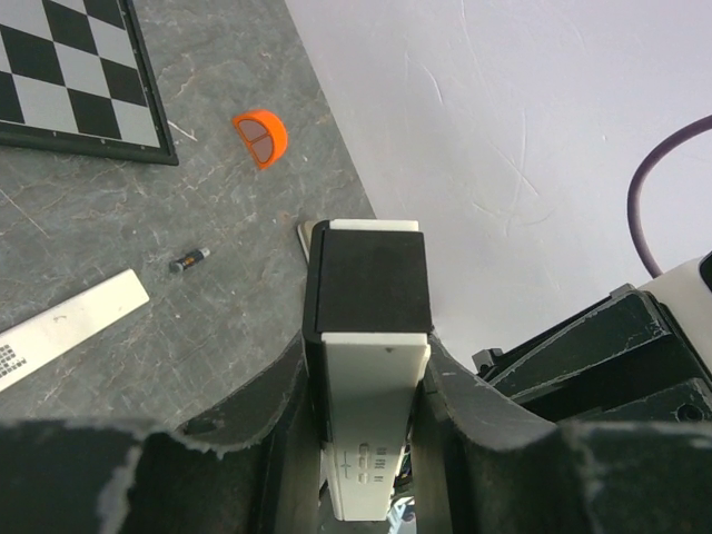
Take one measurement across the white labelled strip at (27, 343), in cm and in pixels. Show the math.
Physical span: about 2.8 cm
Edges: (19, 325), (39, 367)
Span in pixels = sqrt((39 - 19)^2 + (367 - 325)^2) = 47 px
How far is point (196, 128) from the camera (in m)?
0.482
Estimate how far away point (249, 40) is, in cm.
62.1
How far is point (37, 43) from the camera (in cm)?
33.1
